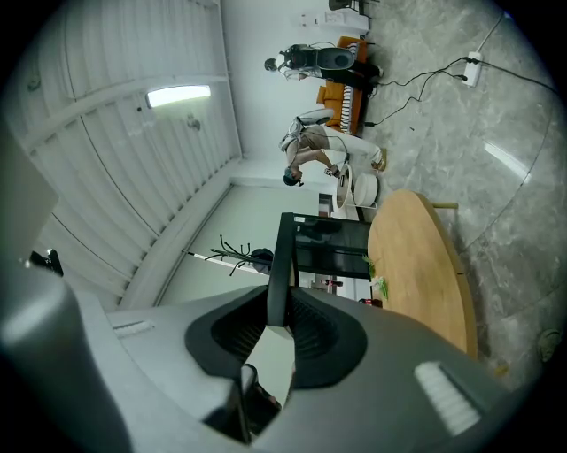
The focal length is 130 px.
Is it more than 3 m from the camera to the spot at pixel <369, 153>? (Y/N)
N
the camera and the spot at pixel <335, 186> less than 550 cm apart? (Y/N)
Y
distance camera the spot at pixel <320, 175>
It's about 251.7 cm away.
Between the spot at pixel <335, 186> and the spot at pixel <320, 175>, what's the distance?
That's roughly 38.1 cm.
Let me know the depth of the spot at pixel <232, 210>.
Close to 232.2 cm.
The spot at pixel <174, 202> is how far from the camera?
Close to 181.0 cm.
